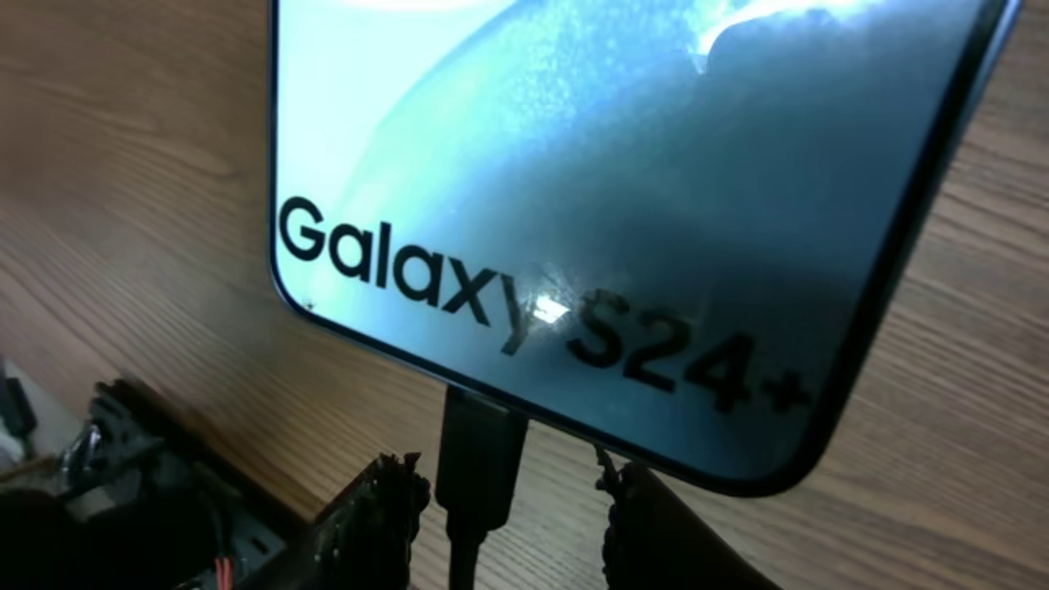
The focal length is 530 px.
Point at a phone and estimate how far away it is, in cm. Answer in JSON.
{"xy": [602, 189], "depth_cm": 5.5}
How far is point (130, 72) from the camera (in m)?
0.42
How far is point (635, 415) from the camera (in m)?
0.06
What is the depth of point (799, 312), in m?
0.05
